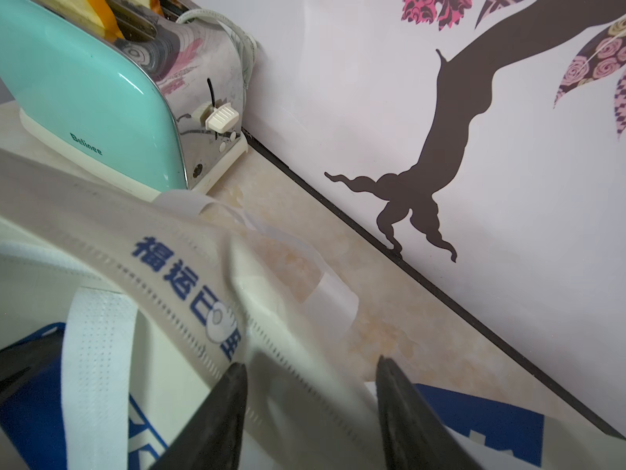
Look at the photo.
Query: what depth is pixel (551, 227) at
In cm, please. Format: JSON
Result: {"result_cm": 32.6}
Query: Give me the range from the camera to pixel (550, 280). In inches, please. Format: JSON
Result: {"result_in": 14.3}
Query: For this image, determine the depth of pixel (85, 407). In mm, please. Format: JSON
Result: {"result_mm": 119}
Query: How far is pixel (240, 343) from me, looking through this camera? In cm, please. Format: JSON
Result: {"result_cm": 10.3}
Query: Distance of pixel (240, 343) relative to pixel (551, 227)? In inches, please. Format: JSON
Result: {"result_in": 15.5}
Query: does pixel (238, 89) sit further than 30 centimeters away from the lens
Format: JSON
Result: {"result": true}
